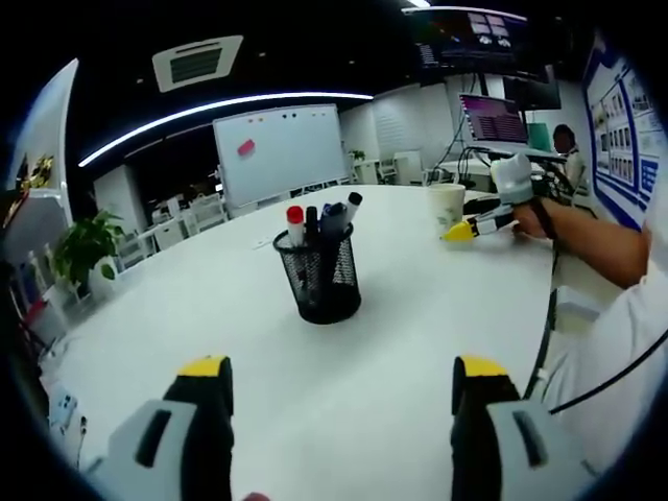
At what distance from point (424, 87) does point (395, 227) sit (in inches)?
215.74

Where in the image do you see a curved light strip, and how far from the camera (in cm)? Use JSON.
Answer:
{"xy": [209, 105], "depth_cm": 265.8}

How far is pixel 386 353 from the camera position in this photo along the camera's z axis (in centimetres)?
19.1

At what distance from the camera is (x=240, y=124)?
3.545 feet

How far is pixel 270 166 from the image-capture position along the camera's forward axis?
126.7 cm

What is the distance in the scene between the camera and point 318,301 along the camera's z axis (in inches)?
9.20

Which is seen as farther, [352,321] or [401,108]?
[401,108]

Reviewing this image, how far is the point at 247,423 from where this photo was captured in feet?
0.443

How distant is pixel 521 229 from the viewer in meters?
0.315

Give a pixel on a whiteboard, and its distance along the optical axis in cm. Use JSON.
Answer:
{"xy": [280, 151], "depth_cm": 127.4}

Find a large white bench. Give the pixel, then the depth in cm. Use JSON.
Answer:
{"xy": [313, 365], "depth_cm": 19.3}

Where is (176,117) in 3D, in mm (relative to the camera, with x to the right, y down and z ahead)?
(-2862, -2362, 2418)

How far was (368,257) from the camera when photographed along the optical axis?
0.380m

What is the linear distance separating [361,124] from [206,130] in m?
4.235

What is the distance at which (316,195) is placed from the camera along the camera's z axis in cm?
112.0

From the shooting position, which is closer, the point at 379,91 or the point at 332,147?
the point at 332,147

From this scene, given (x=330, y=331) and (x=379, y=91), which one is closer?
(x=330, y=331)

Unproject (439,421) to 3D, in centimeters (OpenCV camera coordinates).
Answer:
(7.2, 12.3, 11.6)

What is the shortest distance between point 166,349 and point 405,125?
581.2cm

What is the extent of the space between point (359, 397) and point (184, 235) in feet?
11.111

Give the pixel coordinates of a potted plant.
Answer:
(86,248)
